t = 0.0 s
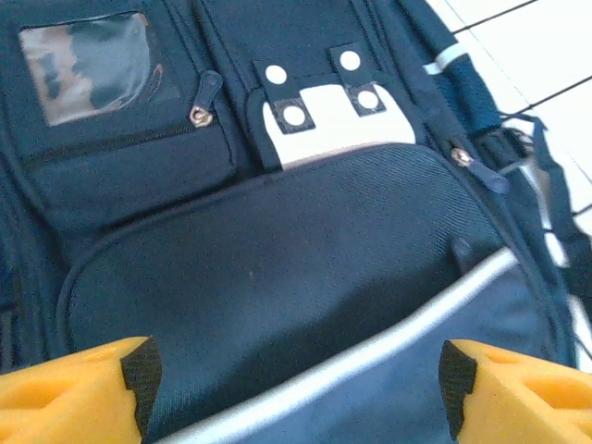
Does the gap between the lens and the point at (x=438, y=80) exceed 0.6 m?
No
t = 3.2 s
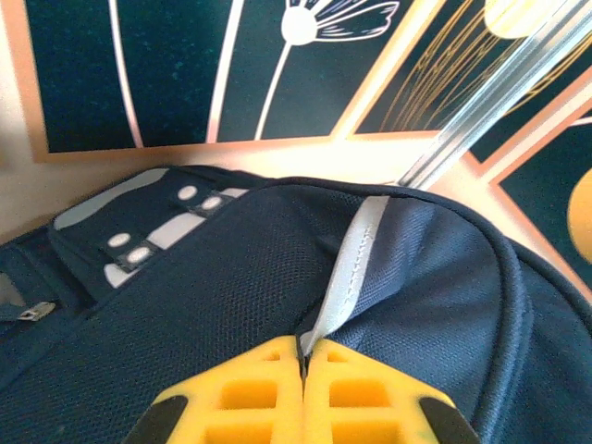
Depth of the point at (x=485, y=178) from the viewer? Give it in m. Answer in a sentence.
In this image, the depth of the point at (x=485, y=178) is roughly 0.61 m.
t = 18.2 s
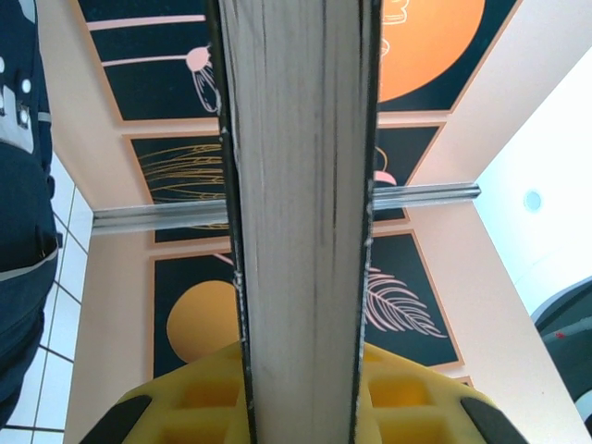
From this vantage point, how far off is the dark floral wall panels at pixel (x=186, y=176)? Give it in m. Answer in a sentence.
By my estimate, the dark floral wall panels at pixel (x=186, y=176) are 0.76 m from the camera.
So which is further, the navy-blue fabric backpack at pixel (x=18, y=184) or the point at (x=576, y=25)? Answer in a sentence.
Between the navy-blue fabric backpack at pixel (x=18, y=184) and the point at (x=576, y=25), the more distant from the lens is the point at (x=576, y=25).
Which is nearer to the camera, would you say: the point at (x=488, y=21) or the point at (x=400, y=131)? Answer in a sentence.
Comparing the point at (x=488, y=21) and the point at (x=400, y=131), the smaller distance from the camera belongs to the point at (x=488, y=21).
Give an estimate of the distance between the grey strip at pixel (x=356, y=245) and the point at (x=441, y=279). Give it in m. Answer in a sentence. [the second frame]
The distance separating the grey strip at pixel (x=356, y=245) and the point at (x=441, y=279) is roughly 0.04 m.
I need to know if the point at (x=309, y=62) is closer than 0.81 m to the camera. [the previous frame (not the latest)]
Yes
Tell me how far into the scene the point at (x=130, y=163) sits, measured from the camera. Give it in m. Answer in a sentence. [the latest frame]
The point at (x=130, y=163) sits 0.70 m from the camera.
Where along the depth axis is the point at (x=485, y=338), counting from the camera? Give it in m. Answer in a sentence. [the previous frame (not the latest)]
The depth of the point at (x=485, y=338) is 0.12 m.
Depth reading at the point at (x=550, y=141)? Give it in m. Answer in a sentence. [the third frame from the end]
The range from the camera to the point at (x=550, y=141) is 0.32 m.
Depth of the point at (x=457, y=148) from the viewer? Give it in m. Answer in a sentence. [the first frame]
The point at (x=457, y=148) appears at a camera distance of 0.26 m.
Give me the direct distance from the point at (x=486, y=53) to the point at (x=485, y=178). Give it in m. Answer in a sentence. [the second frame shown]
A string stretched from the point at (x=486, y=53) to the point at (x=485, y=178) would measure 0.21 m.
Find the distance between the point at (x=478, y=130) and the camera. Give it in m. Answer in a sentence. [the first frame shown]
From where the picture was taken, the point at (x=478, y=130) is about 0.27 m away.
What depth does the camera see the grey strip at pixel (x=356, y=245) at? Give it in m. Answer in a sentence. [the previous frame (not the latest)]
The scene depth at the grey strip at pixel (x=356, y=245) is 0.12 m.
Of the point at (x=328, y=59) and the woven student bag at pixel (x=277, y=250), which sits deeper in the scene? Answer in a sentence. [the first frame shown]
Between the point at (x=328, y=59) and the woven student bag at pixel (x=277, y=250), the object deeper in the scene is the point at (x=328, y=59).
